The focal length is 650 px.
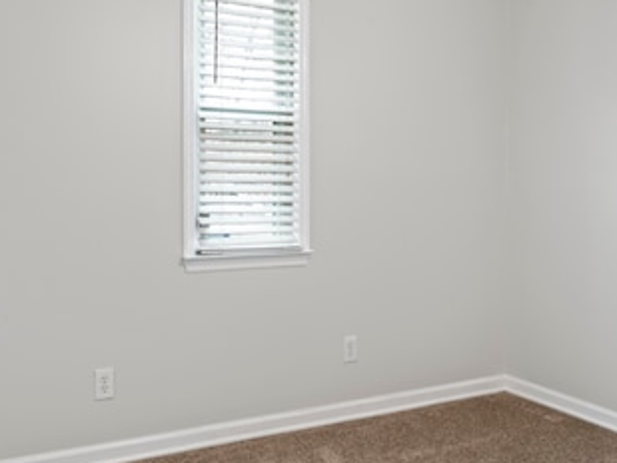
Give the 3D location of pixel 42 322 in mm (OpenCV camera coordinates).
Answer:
(-1133, 390, 2643)

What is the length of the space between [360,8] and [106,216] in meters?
1.77

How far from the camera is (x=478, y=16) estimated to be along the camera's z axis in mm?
3981

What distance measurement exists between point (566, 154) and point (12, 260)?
9.68ft

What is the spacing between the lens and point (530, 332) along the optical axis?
4069 mm

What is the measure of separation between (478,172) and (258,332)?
5.56 ft

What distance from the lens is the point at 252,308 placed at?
10.6 ft

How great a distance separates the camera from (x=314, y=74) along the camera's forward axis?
3353 mm

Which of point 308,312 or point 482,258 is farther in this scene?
point 482,258

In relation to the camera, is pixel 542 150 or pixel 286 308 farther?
pixel 542 150

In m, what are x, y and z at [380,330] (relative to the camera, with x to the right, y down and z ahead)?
(0.37, 0.53, 3.68)

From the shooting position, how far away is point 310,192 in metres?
3.37

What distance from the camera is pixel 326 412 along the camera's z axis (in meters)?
3.48

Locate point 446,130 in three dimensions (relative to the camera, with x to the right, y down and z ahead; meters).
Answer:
(0.77, -0.59, 3.89)

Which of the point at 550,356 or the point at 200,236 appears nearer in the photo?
the point at 200,236

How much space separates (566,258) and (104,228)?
2533mm

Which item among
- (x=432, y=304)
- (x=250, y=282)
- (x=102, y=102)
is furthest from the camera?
(x=432, y=304)

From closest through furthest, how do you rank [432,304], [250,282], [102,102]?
[102,102] < [250,282] < [432,304]

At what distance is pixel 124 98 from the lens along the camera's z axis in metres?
2.79

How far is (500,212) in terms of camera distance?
4145 millimetres

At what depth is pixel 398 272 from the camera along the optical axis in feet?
12.3

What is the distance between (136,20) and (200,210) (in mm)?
920

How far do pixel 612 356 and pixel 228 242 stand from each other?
2.06 m
